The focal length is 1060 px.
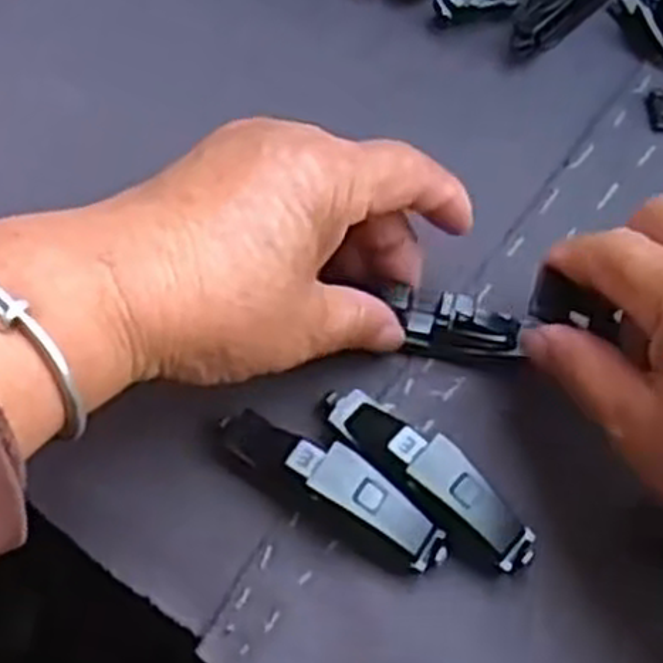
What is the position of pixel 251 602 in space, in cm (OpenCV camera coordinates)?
(-2.5, 8.5, 33.1)

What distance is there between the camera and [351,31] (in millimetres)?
433

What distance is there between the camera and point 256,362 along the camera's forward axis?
11.88 inches

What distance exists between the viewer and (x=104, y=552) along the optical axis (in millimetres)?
342

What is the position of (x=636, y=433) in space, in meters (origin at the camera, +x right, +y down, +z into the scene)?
(0.087, 0.029, 0.296)

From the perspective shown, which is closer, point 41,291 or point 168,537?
point 41,291

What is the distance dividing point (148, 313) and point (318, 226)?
56 millimetres

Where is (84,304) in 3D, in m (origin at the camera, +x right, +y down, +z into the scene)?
(-0.061, -0.007, 0.266)

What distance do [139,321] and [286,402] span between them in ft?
0.28

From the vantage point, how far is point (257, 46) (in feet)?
1.42

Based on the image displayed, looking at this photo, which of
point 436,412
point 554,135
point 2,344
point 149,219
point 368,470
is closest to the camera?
point 2,344

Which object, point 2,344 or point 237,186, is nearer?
point 2,344

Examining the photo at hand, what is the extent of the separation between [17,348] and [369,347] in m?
0.12

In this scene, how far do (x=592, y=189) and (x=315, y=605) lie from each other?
7.36 inches

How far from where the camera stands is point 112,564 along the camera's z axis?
1.117 feet

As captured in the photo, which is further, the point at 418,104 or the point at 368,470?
the point at 418,104

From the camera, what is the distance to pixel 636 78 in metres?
0.42

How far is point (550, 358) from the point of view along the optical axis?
327 millimetres

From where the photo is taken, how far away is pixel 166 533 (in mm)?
341

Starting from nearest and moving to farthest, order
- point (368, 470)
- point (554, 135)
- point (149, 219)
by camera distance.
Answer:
1. point (149, 219)
2. point (368, 470)
3. point (554, 135)

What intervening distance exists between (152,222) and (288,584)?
0.402ft

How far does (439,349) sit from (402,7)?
156mm

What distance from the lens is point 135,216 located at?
0.936 feet
